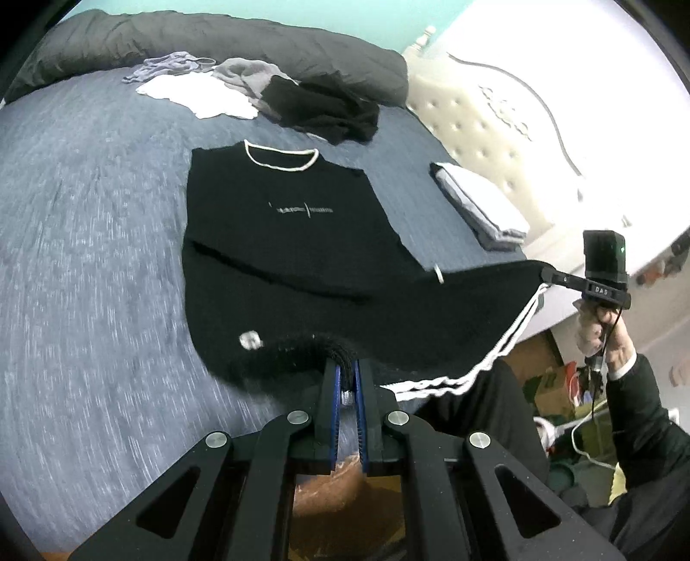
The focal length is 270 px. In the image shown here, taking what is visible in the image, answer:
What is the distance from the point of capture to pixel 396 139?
0.941m

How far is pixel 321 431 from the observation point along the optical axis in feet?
0.250

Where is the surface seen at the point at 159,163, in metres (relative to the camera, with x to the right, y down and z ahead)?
(-0.329, -0.224, 0.338)

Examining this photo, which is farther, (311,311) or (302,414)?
(311,311)

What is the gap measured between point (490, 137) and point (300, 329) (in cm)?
117.6

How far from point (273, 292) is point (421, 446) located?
0.308m

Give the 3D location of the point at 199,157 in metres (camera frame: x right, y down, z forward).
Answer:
(-0.268, -0.243, 0.383)

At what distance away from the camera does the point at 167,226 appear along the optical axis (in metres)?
0.306

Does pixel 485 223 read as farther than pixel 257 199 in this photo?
Yes

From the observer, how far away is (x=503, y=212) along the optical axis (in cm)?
74.8

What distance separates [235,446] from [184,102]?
0.715m

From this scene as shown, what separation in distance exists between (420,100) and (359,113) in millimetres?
756

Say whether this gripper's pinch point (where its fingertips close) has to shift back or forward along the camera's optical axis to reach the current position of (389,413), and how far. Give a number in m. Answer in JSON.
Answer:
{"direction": "back", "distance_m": 0.045}

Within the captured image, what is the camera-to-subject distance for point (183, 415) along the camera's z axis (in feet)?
0.710

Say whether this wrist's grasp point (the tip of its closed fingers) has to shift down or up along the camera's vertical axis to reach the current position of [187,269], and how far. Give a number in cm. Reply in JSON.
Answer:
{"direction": "up", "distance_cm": 6.2}

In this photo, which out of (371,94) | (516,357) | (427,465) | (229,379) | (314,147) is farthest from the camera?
(516,357)

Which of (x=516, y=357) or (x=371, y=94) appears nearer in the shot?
(x=371, y=94)

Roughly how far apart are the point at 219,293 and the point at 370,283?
24.6 cm

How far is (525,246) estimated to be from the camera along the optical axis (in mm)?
940

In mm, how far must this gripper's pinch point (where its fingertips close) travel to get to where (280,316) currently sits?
222

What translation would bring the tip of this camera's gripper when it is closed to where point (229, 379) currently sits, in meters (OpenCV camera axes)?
(-0.132, 0.066, 0.136)

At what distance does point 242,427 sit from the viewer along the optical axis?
0.805ft

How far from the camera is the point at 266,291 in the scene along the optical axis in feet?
1.125

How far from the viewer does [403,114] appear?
1.112 metres

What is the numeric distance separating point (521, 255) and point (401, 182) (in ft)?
2.038

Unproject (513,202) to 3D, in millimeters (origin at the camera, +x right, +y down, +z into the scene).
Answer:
(719, -381, 926)

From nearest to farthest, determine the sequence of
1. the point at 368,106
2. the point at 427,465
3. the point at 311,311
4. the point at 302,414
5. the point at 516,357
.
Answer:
the point at 427,465
the point at 302,414
the point at 311,311
the point at 368,106
the point at 516,357
